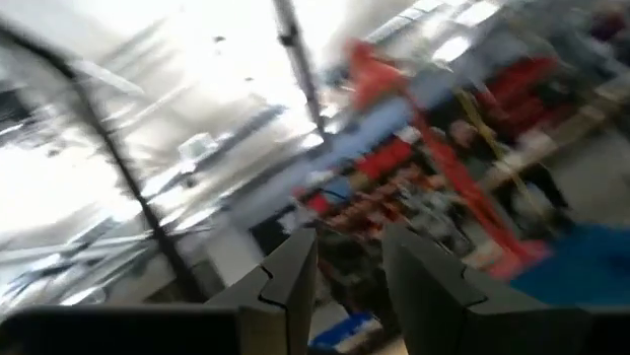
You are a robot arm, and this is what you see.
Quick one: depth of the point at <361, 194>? roughly 318 centimetres
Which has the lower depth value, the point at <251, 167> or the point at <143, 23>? the point at <143, 23>
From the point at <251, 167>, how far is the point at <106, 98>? roughly 167 centimetres
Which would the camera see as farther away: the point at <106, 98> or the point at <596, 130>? the point at <596, 130>
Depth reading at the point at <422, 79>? roughly 335 centimetres
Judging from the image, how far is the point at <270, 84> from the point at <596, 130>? roughly 271 centimetres
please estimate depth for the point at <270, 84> roughly 286 centimetres
